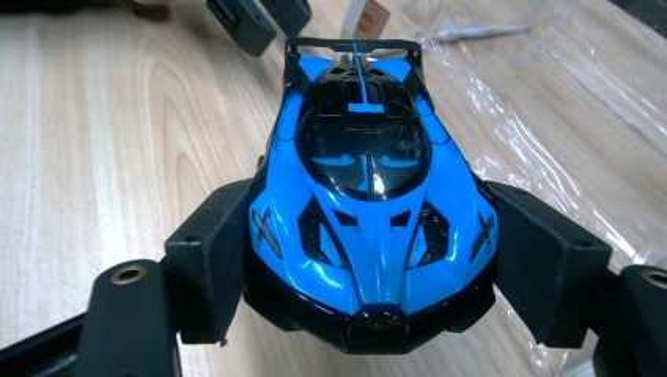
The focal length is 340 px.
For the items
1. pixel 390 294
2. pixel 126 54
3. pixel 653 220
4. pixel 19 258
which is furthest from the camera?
pixel 126 54

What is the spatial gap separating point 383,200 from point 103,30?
0.921ft

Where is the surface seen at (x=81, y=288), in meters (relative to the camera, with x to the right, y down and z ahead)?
(-0.114, 0.045, 0.153)

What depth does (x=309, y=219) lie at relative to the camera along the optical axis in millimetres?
79

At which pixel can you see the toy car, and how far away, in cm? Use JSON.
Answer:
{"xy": [368, 212], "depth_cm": 7.9}

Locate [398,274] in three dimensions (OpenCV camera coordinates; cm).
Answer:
(1.4, 1.8, 7.1)

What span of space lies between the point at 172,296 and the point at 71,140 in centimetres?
18.5

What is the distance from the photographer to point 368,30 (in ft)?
0.747

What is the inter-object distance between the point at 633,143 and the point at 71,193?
1.213 feet

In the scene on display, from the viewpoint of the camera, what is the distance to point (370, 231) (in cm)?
7.6

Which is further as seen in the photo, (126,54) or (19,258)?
(126,54)

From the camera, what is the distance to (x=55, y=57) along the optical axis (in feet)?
0.765

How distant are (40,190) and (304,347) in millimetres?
159

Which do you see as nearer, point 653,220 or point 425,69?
point 653,220

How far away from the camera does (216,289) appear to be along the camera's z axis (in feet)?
0.226

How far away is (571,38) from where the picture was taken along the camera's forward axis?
328 mm

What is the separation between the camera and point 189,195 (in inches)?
7.32

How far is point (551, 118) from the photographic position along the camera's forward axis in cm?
25.7
